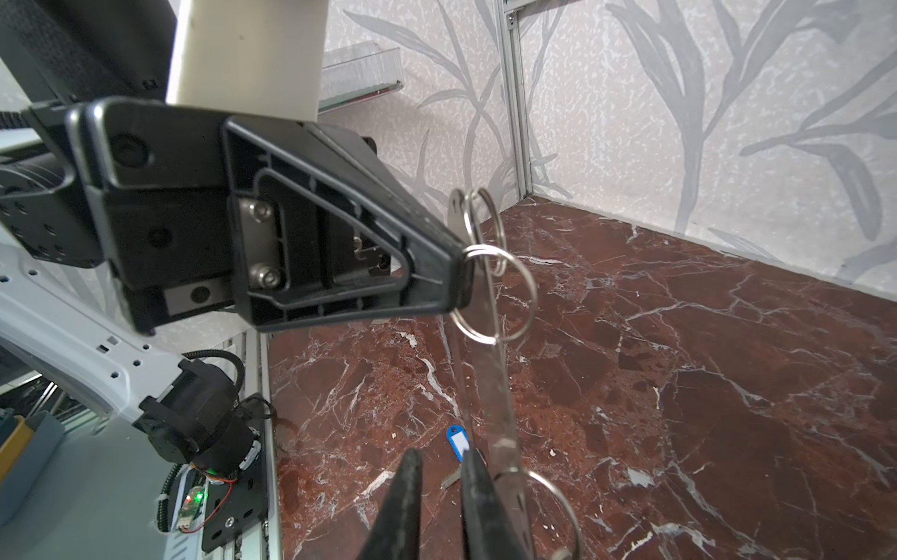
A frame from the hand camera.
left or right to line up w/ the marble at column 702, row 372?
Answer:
right
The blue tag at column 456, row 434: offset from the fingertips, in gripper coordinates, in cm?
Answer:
right by 2.6 cm, down by 23.3 cm, forward by 19.7 cm
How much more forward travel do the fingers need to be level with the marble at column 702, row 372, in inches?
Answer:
8.3 in
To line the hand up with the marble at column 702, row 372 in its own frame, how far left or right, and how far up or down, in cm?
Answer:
right by 30.5 cm, down by 15.9 cm
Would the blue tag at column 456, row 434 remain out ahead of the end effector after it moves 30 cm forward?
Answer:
no
